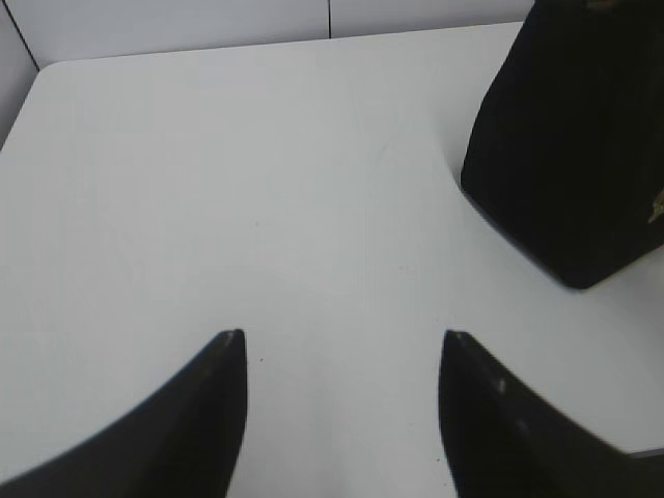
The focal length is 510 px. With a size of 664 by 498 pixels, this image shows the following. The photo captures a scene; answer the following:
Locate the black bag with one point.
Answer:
(571,157)

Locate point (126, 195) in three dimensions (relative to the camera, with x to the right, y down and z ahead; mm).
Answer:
(-187, -35, 457)

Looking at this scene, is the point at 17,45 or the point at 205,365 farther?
the point at 17,45

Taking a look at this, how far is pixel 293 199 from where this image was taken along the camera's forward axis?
1.472ft

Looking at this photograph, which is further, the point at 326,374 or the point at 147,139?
the point at 147,139

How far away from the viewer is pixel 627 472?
0.216ft

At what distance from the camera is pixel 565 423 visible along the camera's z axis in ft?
0.262

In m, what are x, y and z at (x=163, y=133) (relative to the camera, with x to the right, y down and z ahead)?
(-0.175, -0.103, 0.521)

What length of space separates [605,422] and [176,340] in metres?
0.277

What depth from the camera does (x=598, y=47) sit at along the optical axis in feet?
0.953

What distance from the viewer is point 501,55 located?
0.618 metres

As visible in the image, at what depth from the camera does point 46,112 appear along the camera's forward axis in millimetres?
550

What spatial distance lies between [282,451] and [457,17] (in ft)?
1.930

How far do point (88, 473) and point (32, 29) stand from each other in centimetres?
67.8

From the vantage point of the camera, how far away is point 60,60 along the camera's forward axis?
24.81 inches

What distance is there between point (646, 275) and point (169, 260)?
1.195 feet

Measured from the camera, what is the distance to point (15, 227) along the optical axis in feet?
1.412
